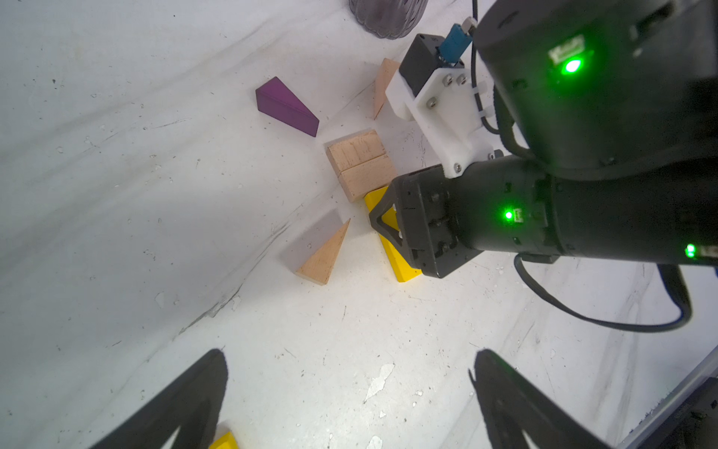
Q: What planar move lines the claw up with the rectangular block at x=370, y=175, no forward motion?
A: 1.7 cm to the right, 1.1 cm up.
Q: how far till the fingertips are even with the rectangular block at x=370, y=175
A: 18.9 cm.
